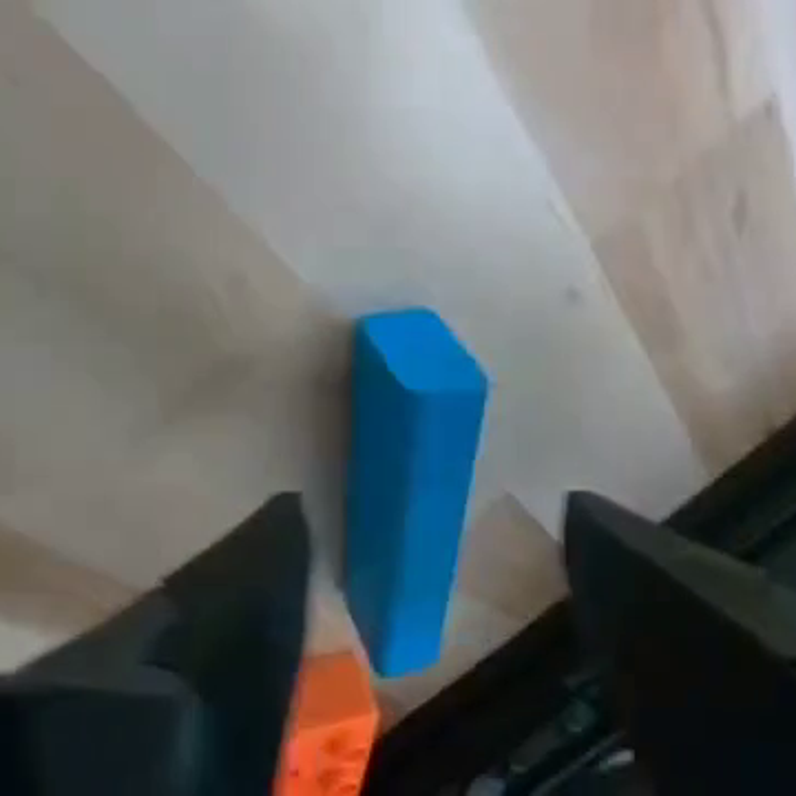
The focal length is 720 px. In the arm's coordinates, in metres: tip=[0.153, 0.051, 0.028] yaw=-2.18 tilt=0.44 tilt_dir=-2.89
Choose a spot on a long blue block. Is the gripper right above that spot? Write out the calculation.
Long blue block: pixel (414, 487)
Going straight down, the gripper lands at: (427, 485)
Offset right in the picture ~ -0.003 m
Offset up in the picture ~ 0.000 m
Picture right, in the arm's axes = (cos(yaw), sin(yaw)) = (cos(-2.18), sin(-2.18)) = (-0.572, -0.820)
Picture up, in the arm's axes = (-sin(yaw), cos(yaw)) = (0.820, -0.572)
Move = offset right * picture right + offset up * picture up = -0.003 * (-0.572, -0.820) + 0.000 * (0.820, -0.572) = (0.002, 0.002) m
Target = tip + move = (0.153, 0.051) + (0.002, 0.002) = (0.155, 0.053) m
Length of the move = sqrt(0.002**2 + 0.002**2) = 0.003 m
Lined up (within 0.02 m)? 0.003 < 0.02, so yes
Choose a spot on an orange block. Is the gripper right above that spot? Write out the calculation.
Orange block: pixel (323, 741)
Going straight down, the gripper lands at: (427, 485)
Offset right in the picture ~ -0.019 m
Offset up in the picture ~ -0.085 m
Picture right, in the arm's axes = (cos(yaw), sin(yaw)) = (cos(-2.18), sin(-2.18)) = (-0.572, -0.820)
Picture up, in the arm's axes = (-sin(yaw), cos(yaw)) = (0.820, -0.572)
Move = offset right * picture right + offset up * picture up = -0.019 * (-0.572, -0.820) + (-0.085) * (0.820, -0.572) = (-0.059, 0.064) m
Target = tip + move = (0.153, 0.051) + (-0.059, 0.064) = (0.094, 0.115) m
Length of the move = sqrt((-0.059)**2 + 0.064**2) = 0.087 m
Lined up (within 0.02 m)? 0.087 >= 0.02, so no
